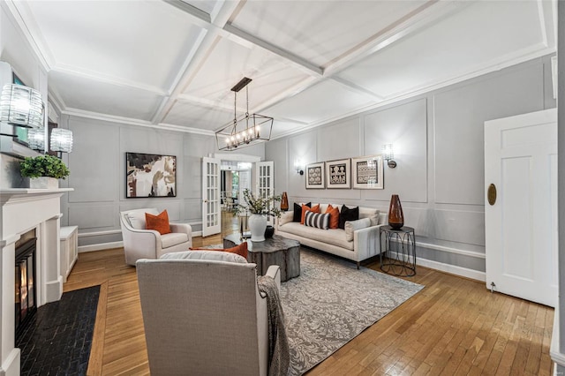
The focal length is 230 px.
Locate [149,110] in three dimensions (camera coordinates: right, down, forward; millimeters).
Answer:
(-2502, -1455, 4422)

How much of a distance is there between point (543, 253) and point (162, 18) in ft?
14.1

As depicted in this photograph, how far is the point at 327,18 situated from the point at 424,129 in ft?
7.67

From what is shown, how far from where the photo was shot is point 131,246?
359 cm

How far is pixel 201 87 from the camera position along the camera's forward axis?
3395 mm

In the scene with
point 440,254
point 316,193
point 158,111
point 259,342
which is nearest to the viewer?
point 259,342

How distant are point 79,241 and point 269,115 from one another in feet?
14.2

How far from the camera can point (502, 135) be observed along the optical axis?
264cm

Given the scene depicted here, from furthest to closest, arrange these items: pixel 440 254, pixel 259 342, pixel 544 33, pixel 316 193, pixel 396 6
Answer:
pixel 316 193 → pixel 440 254 → pixel 544 33 → pixel 396 6 → pixel 259 342

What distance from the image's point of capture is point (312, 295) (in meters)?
2.64

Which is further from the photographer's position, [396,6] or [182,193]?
[182,193]

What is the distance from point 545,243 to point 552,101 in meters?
1.48

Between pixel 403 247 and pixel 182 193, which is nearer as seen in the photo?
pixel 403 247

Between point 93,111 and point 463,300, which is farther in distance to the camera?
point 93,111

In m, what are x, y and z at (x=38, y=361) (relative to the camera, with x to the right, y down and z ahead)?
(-1.78, 1.26, 1.71)

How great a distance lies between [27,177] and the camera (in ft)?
6.43

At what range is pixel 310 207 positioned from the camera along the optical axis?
482 cm

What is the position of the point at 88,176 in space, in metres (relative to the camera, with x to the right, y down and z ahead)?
(-3.72, -0.21, 4.51)

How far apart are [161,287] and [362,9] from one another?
2496 millimetres

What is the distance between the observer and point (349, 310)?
2.33 meters

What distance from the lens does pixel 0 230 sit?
1342mm

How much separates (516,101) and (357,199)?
2504mm

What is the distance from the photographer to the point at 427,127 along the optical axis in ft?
11.4
